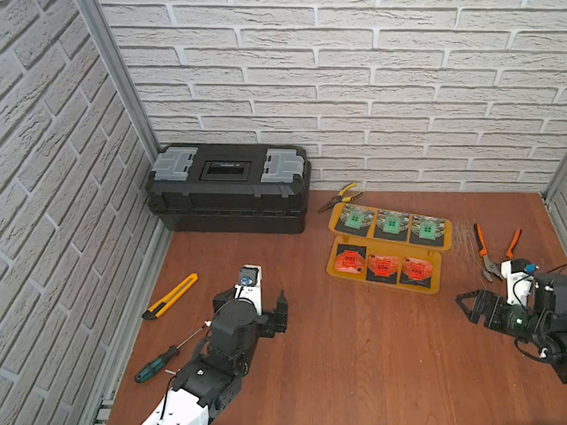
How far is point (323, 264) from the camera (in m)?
1.06
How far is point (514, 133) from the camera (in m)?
1.11
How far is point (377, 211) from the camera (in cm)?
99.0
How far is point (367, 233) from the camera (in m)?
0.95
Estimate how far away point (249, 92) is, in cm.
101.2
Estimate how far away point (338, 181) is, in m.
1.24
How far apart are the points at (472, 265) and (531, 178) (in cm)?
38.4
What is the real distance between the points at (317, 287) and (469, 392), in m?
0.43
